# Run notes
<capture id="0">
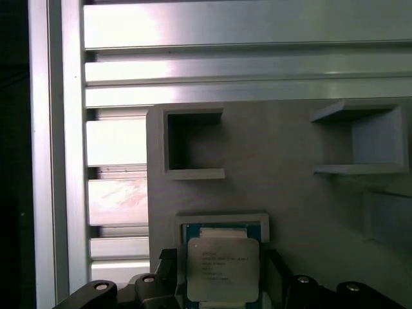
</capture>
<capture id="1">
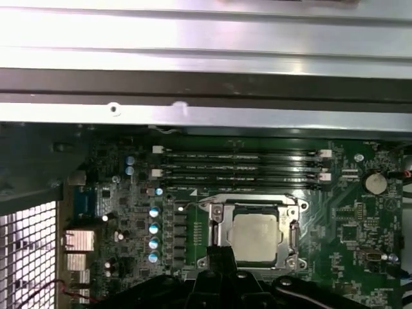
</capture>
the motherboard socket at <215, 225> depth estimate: 23 cm.
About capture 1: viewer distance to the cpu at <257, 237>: 23 cm.
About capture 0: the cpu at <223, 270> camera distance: 15 cm.
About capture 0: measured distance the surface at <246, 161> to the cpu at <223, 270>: 7 cm.
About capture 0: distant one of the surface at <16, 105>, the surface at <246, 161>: The surface at <16, 105>.
